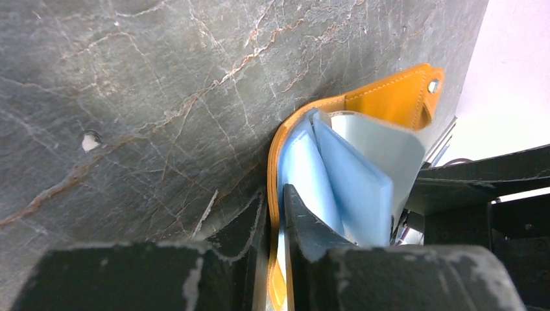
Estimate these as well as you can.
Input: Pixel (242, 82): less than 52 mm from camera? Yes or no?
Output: No.
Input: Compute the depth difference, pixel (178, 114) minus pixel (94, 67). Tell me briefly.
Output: By about 23 mm.
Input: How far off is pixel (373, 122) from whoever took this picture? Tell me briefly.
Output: I'd say 147 mm.
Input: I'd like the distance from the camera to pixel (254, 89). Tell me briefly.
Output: 123 mm, roughly.
